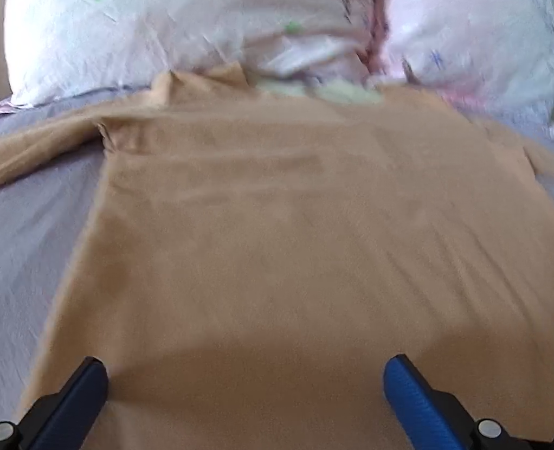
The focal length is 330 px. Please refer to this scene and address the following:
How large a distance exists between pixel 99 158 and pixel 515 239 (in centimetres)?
29.5

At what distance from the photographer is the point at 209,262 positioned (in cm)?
14.6

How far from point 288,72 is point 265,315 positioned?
0.36 meters

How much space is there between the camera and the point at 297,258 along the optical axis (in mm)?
150

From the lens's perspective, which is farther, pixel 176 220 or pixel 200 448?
pixel 176 220

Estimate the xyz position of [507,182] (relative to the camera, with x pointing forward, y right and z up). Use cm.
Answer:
(23.8, 19.9, 4.3)

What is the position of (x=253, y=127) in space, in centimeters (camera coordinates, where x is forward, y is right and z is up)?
(24.8, -1.7, 7.5)

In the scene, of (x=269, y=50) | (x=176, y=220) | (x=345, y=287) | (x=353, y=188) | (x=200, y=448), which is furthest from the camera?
(x=269, y=50)

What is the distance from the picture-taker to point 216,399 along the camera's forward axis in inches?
3.89

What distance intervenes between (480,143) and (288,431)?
330 mm

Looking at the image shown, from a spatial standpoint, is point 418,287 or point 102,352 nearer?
point 102,352

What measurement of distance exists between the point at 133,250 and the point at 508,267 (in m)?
0.20

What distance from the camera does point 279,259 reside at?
0.15 meters

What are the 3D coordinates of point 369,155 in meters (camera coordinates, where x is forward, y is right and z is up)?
(0.233, 0.067, 0.051)

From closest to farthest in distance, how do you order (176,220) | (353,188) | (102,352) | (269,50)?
(102,352) < (176,220) < (353,188) < (269,50)

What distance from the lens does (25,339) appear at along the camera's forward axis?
0.10 metres

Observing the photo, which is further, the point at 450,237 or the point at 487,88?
the point at 487,88

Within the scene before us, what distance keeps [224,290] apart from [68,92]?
0.40 metres

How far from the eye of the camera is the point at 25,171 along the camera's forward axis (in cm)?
20.9

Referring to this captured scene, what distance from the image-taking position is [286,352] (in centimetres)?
11.5

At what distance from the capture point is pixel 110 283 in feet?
0.43

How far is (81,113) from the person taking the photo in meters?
0.30

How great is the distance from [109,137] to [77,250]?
0.12 meters
